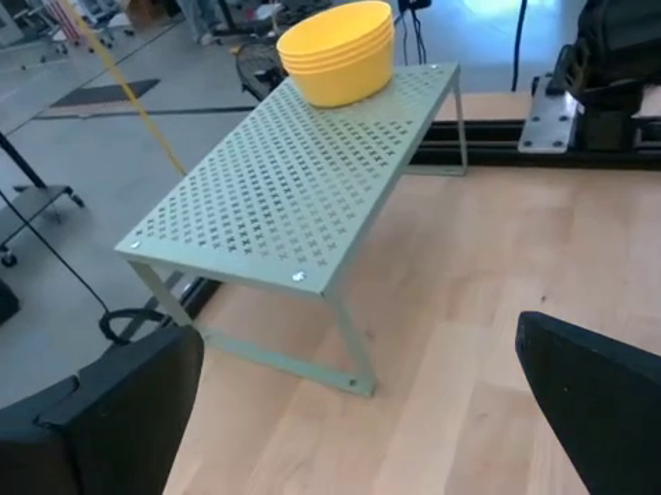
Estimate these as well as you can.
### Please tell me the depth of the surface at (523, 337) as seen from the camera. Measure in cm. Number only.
10.6

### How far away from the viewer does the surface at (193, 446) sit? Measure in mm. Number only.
374

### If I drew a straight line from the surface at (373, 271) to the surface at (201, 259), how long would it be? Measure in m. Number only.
0.193

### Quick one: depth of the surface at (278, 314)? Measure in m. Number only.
0.458

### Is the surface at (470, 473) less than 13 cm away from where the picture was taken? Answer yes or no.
No

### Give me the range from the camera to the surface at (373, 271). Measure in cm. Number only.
46.4

